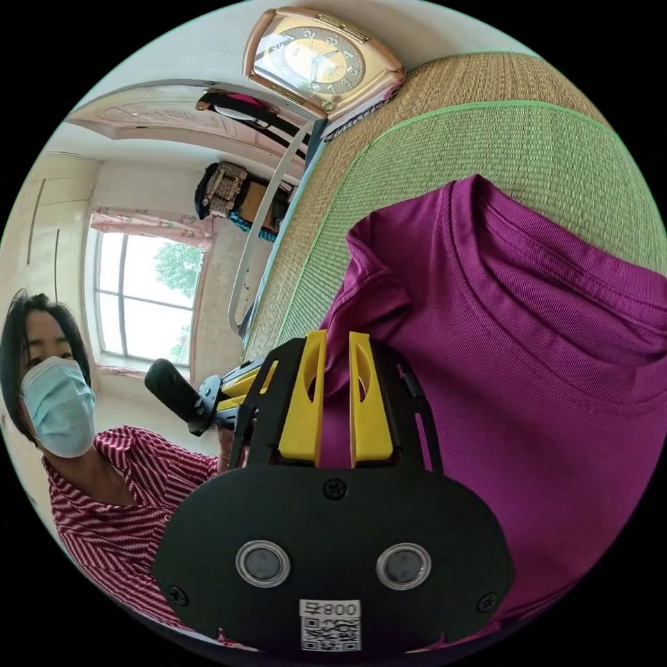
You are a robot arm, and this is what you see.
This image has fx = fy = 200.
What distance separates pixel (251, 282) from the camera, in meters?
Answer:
2.359 m.
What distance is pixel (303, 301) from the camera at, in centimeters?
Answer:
33.4 cm.
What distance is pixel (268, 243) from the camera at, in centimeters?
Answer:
218.6 cm.
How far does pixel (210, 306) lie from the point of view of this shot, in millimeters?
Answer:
2345 mm.
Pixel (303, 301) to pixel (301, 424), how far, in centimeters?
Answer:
28.5 cm.
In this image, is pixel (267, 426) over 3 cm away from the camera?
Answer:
Yes.
